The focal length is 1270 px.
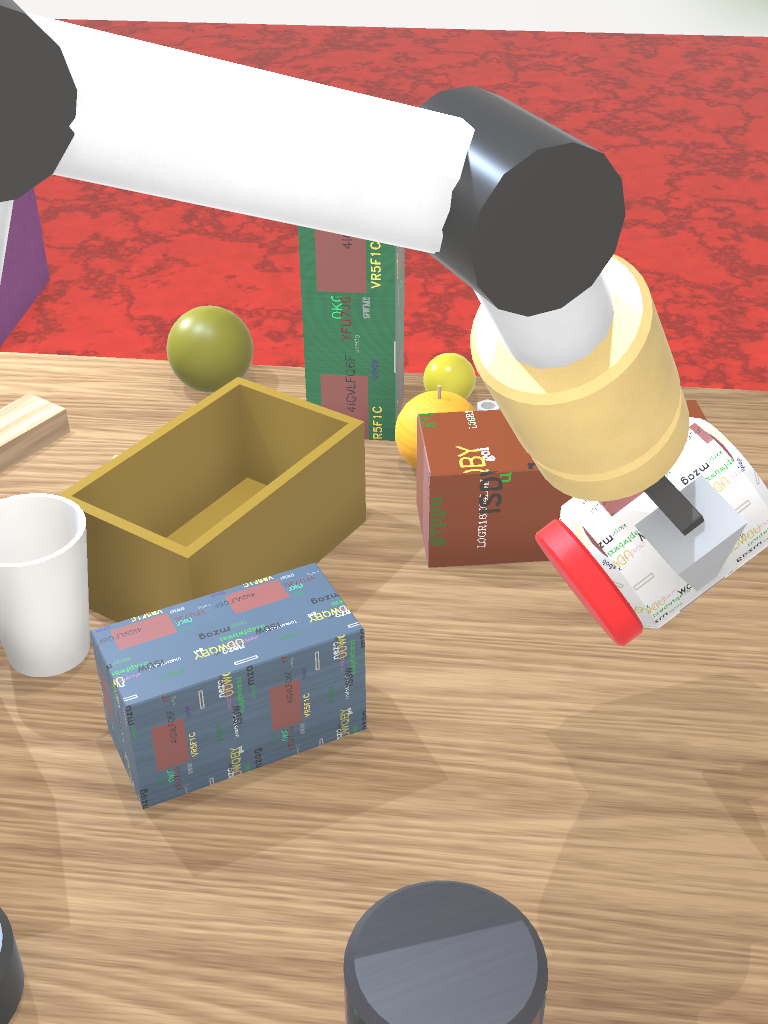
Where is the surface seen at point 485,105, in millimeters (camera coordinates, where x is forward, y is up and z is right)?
(405, 130, 32)

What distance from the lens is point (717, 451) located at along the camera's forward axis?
586mm

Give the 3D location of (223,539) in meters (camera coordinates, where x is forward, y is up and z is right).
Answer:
(0.721, -0.016, -0.091)

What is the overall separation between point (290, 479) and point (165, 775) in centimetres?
19.8

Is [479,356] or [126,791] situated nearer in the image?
[479,356]

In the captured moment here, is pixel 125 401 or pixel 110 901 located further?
pixel 125 401

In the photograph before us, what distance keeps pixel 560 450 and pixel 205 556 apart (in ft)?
0.929

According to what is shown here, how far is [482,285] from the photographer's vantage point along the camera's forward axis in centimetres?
39.0

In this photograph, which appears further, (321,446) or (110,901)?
(321,446)

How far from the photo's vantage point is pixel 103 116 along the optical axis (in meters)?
0.358

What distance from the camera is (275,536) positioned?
2.518 ft

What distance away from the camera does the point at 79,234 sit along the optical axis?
335.3 cm

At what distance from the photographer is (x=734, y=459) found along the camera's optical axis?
584 millimetres

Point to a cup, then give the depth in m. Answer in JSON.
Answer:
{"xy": [45, 585], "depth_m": 0.691}

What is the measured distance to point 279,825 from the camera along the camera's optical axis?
2.121 feet

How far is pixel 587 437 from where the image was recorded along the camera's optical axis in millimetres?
477

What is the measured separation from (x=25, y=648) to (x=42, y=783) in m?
0.085

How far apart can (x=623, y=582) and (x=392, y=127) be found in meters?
0.275

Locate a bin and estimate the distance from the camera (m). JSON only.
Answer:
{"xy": [211, 484], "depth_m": 0.862}
